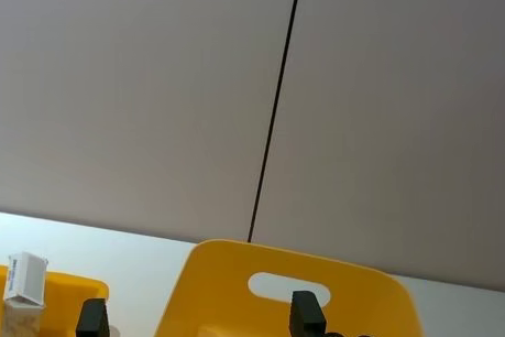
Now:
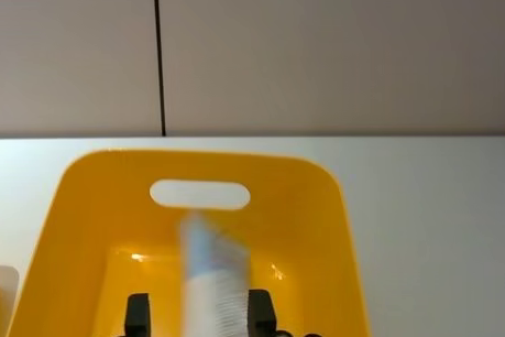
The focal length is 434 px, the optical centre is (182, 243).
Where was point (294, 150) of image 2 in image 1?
hidden
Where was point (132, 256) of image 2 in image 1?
[218, 336]
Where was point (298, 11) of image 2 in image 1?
[375, 170]
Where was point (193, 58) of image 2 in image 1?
[287, 192]
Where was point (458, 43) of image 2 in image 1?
[503, 211]
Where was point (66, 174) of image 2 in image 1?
[193, 252]
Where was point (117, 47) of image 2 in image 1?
[230, 175]
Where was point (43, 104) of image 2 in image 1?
[159, 208]
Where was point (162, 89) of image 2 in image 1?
[256, 213]
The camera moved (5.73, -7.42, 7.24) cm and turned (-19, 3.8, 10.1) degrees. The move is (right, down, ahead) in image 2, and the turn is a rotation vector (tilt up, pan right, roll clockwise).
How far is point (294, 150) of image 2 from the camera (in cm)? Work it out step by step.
Same point in image 1: hidden, so can't triangulate
Estimated depth: about 48.9 cm
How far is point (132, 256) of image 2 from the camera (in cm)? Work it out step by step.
Same point in image 1: (218, 336)
Lens distortion: small
Without the rotation = (218, 336) rotated by (19, -3.8, -10.1) degrees = (192, 186)
Disparity in y = 186 - 256 = -70 px
Pixels from centre = 186 - 243 = -57 px
Depth = (focal length * move down - pixels from centre * move ahead) / disparity = (434 * (-7.42) - (-57) * 7.24) / (-70) = (-3220.28 - (-412.68)) / (-70) = -2807.6 / (-70) = 40.1 cm
